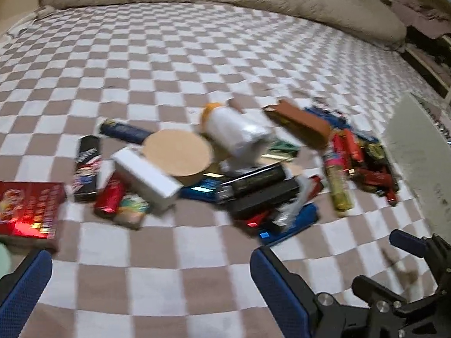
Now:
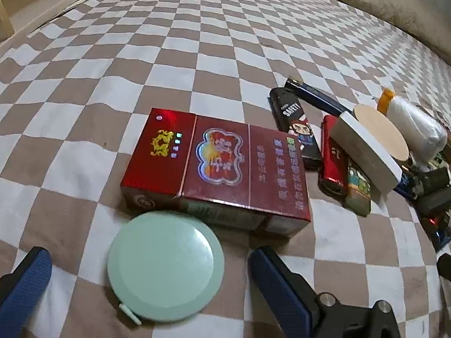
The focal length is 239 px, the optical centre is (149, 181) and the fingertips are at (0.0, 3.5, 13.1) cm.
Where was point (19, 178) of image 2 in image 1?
out of view
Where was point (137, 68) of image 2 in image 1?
out of view
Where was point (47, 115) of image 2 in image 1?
out of view
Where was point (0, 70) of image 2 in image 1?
out of view
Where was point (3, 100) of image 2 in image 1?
out of view
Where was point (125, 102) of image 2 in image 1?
out of view
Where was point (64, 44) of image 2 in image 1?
out of view
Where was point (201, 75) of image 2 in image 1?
[35, 138]
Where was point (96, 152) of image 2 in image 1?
out of view
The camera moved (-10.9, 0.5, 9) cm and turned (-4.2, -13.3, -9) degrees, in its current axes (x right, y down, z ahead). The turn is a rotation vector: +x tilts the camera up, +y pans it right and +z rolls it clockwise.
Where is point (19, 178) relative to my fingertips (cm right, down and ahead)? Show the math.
Same point in image 1: out of view, so can't triangulate
Estimated depth ≈ 13.6 cm
Right of the camera ≈ -8.2 cm
Down from the camera ≈ -0.2 cm
Offset = (right, down, depth) - fingertips = (-8.2, -0.2, 13.6) - (0.0, 3.5, 13.1) = (-8.2, -3.7, 0.5) cm
Between the fingers? no
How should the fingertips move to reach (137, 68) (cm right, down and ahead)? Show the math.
Same point in image 1: out of view, so can't triangulate
Estimated depth ≈ 20.1 cm
Right of the camera ≈ -1.1 cm
Down from the camera ≈ -10.4 cm
Offset = (right, down, depth) - fingertips = (-1.1, -10.4, 20.1) - (0.0, 3.5, 13.1) = (-1.1, -13.9, 7.0) cm
Between the fingers? no
